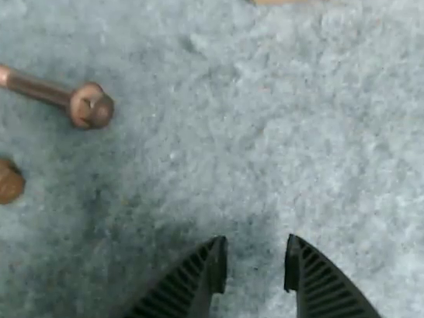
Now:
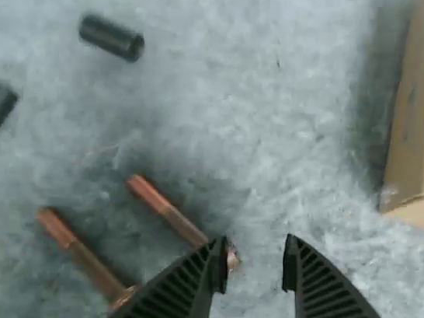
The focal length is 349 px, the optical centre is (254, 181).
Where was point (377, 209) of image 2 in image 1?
[248, 1]
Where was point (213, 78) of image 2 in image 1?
out of view
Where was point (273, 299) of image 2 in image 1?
[161, 132]
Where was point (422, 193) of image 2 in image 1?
out of view
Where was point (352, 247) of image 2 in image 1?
[232, 49]
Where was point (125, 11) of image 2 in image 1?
out of view
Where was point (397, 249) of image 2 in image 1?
[282, 34]
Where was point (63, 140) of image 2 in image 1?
out of view
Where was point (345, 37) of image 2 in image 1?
out of view
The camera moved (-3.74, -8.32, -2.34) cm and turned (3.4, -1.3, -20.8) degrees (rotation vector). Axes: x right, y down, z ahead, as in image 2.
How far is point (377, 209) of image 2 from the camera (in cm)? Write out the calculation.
Match in image 1: (248, 1)
Lens distortion: small
With the camera's turn undone = (248, 1) rotated by (-3.4, 1.3, 20.8) degrees = (315, 36)
Disparity in y = 36 − 209 = -173 px
Pixels from centre = 36 − 181 = -145 px
Depth = (focal length × move down − pixels from centre × move ahead) / disparity = (349 × (-8.32) − (-145) × (-2.34)) / (-173) = (-2903.68 − 339.3) / (-173) = -3242.98 / (-173) = 18.7 cm
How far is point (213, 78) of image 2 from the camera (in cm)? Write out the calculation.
Match in image 1: out of view, so can't triangulate
Depth by eye ≈ 21.2 cm
